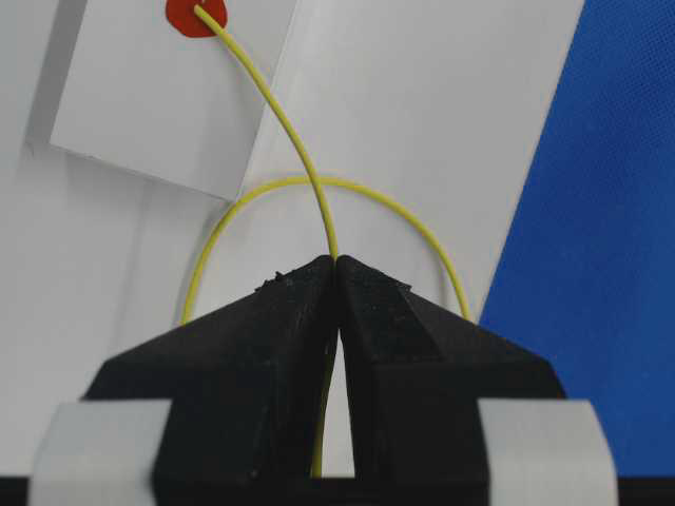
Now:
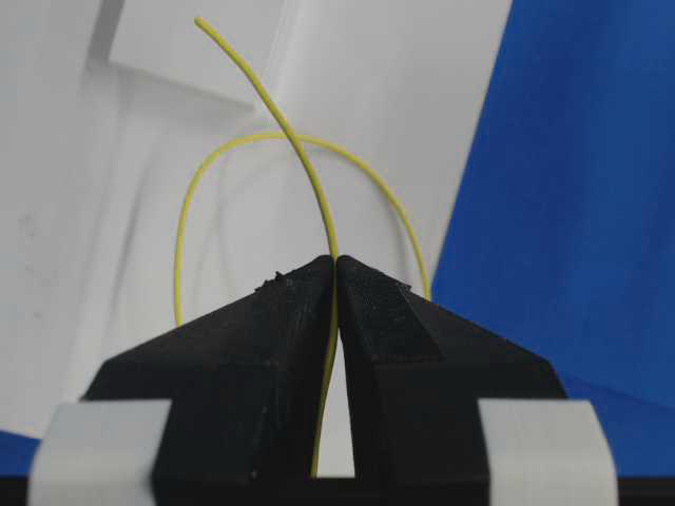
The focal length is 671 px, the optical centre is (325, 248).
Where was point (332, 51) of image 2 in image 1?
[344, 108]
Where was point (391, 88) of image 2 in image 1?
[416, 155]
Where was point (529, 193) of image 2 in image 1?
[580, 282]
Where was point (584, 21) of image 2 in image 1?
[660, 71]
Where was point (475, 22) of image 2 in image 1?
[524, 73]
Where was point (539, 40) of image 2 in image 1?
[602, 94]
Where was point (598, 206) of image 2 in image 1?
[662, 298]
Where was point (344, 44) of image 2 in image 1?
[358, 101]
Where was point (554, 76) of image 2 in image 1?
[618, 139]
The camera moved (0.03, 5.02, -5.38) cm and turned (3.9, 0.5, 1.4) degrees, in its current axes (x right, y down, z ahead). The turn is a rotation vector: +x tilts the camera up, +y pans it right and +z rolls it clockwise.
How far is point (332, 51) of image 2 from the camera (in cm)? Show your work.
Match in image 1: (344, 108)
Lens distortion: small
Without the rotation = (344, 108) rotated by (-3.9, -0.5, -1.4) degrees = (335, 155)
Disparity in y = 155 - 51 = 104 px
Pixels from centre = 155 - 248 = -93 px
Depth = (focal length * move down - pixels from centre * move ahead) / disparity = (671 * 5.02 - (-93) * (-5.38)) / 104 = (3368.42 - 500.34) / 104 = 2868.08 / 104 = 27.6 cm
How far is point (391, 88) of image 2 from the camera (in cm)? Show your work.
Match in image 1: (416, 155)
Lens distortion: small
Without the rotation = (416, 155) rotated by (-3.9, -0.5, -1.4) degrees = (408, 199)
Disparity in y = 199 - 88 = 111 px
Pixels from centre = 199 - 248 = -49 px
Depth = (focal length * move down - pixels from centre * move ahead) / disparity = (671 * 5.02 - (-49) * (-5.38)) / 111 = (3368.42 - 263.62) / 111 = 3104.8 / 111 = 28.0 cm
